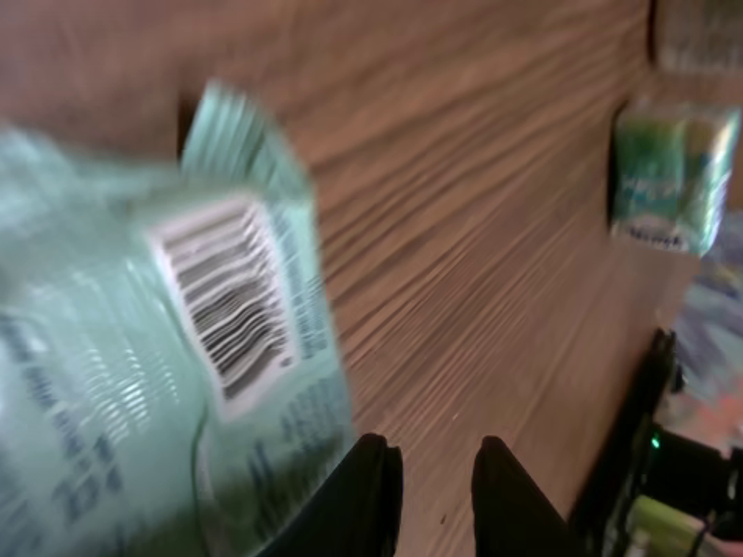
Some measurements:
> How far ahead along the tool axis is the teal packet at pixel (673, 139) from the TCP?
6.7 in
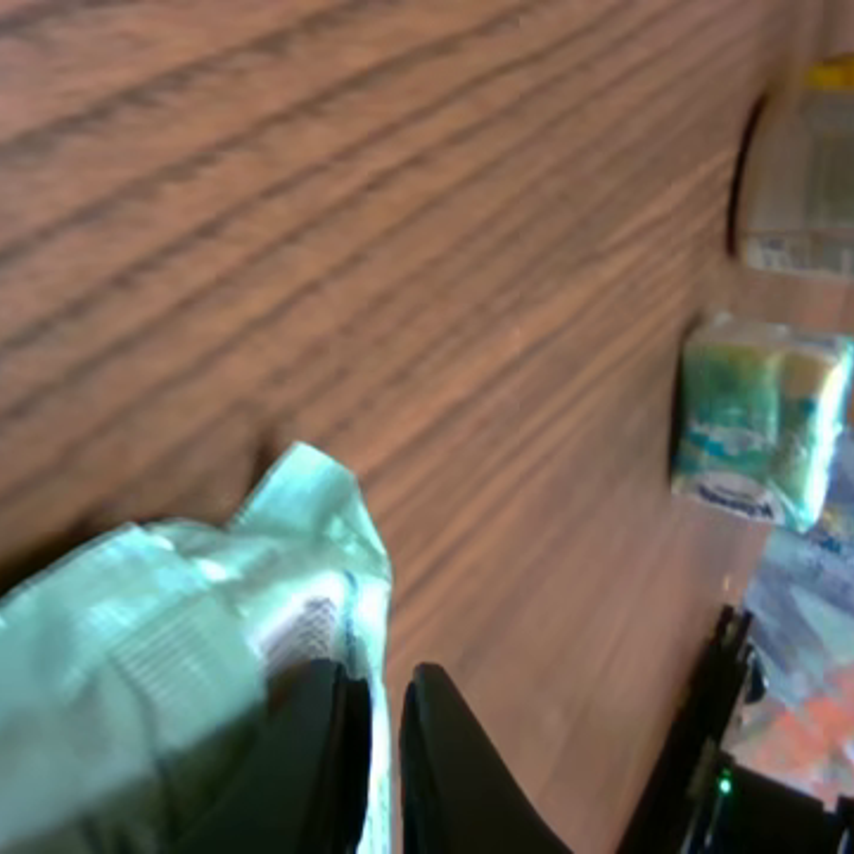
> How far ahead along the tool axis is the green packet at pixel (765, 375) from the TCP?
6.7 in
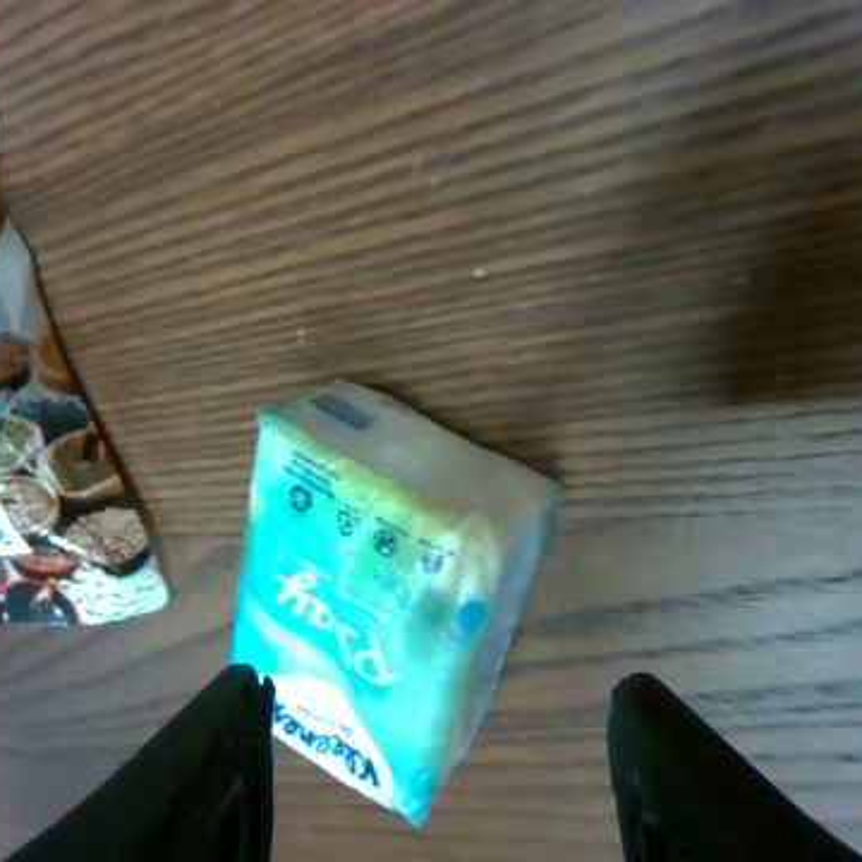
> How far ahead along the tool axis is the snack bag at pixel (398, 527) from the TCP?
1.4 in
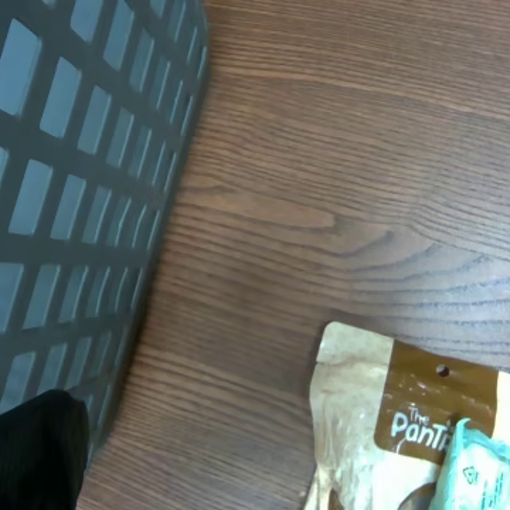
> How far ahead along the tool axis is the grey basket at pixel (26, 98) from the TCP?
3.1 in
